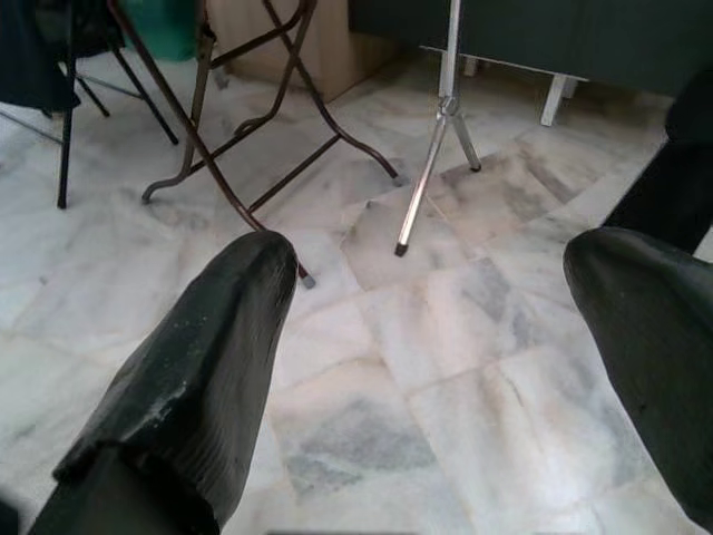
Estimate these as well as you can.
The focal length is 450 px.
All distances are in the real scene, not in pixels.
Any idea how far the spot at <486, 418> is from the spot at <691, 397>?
approx. 78 cm
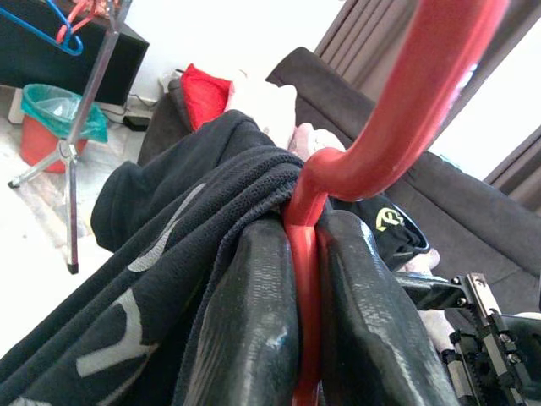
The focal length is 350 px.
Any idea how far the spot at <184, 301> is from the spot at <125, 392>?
approx. 3 cm
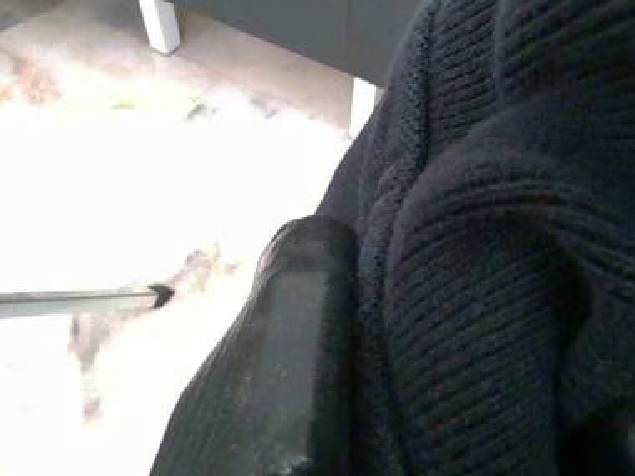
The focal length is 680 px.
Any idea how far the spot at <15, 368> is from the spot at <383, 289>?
approx. 82 cm
